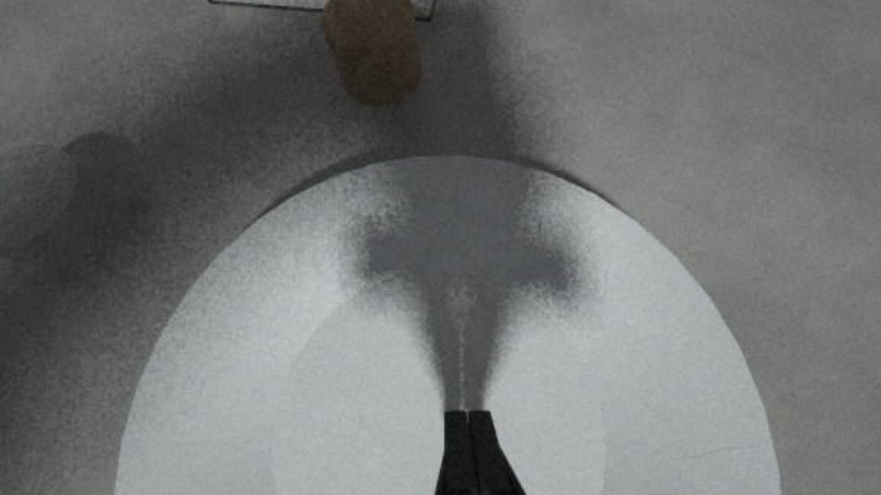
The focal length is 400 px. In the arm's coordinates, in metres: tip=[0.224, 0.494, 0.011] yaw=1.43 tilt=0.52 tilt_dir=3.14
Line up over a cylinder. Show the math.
Cylinder: at (373, 42)
Where the gripper would land: (467, 435)
Gap right in the image ≈ -0.036 m
Gap up in the image ≈ 0.159 m
Image right, in the arm's axes = (cos(yaw), sin(yaw)) = (cos(1.43), sin(1.43)) = (0.140, 0.990)
Image up, in the arm's axes = (-sin(yaw), cos(yaw)) = (-0.990, 0.140)
Move = gap right × image right + gap up × image up = -0.036 × (0.140, 0.990) + 0.159 × (-0.990, 0.140) = (-0.162, -0.013) m
Target = tip + move = (0.224, 0.494) + (-0.162, -0.013) = (0.062, 0.481) m
Distance to move = √((-0.162)² + (-0.013)²) = 0.163 m
Already lined up (within 0.02 m)? 0.163 ≥ 0.02, so no
